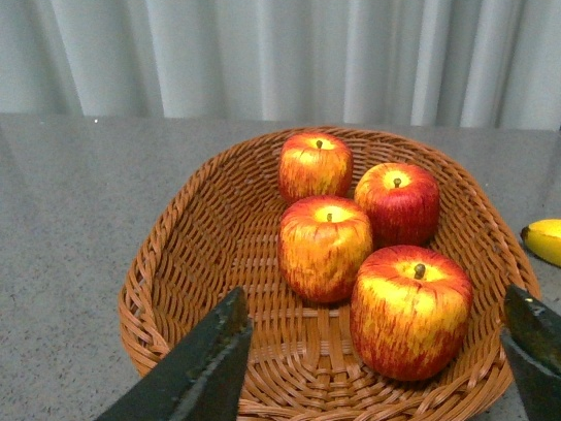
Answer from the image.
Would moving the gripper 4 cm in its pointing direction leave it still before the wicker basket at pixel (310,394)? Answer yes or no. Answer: yes
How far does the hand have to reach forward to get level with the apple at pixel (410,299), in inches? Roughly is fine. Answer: 3
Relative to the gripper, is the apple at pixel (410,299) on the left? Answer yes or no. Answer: no
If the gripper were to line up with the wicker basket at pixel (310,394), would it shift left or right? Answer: left
